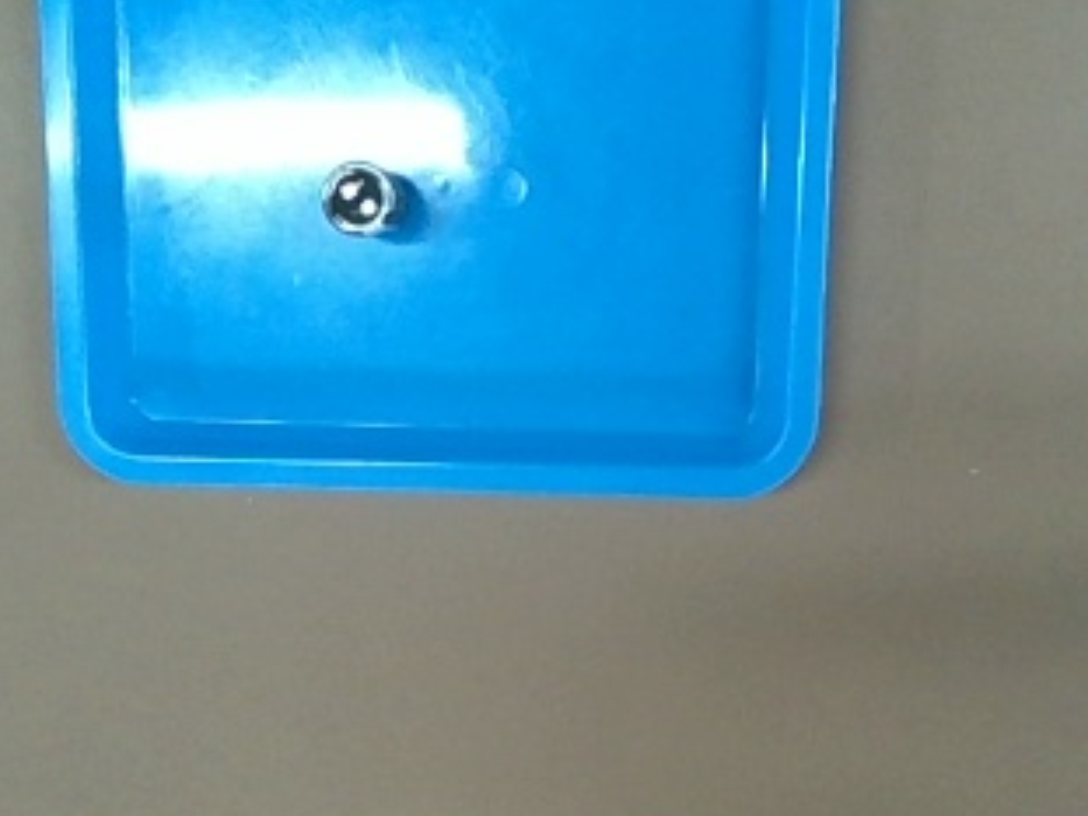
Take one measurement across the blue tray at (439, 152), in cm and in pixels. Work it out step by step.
True span ≈ 33.1 cm
Edges: (49, 163), (825, 180)
Span in pixels = √((825 - 49)² + (180 - 163)²) = 776 px
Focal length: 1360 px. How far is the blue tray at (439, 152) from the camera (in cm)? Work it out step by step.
Depth = focal length · true span / span in pixels = 1360 · 33.1 / 776 = 58.0 cm
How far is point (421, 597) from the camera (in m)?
0.634
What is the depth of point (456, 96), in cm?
59.2
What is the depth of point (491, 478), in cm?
59.7
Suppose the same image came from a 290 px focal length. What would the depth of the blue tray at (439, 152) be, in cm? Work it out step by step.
Depth = focal length · true span / span in pixels = 290 · 33.1 / 776 = 12.4 cm
